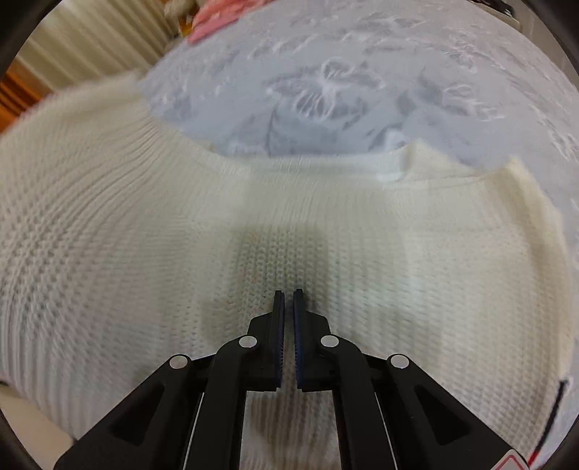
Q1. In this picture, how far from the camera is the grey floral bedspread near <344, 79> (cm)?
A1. Somewhere near 20.5 cm.

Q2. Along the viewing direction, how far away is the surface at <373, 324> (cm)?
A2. The surface at <373, 324> sits about 12.6 cm away.

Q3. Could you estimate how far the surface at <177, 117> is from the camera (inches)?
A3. Looks like 12.0 in.

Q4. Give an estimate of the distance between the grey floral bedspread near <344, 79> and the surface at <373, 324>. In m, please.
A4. I get 0.254 m.

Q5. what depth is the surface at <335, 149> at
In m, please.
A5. Roughly 0.175 m.

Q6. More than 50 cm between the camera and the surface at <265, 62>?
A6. no

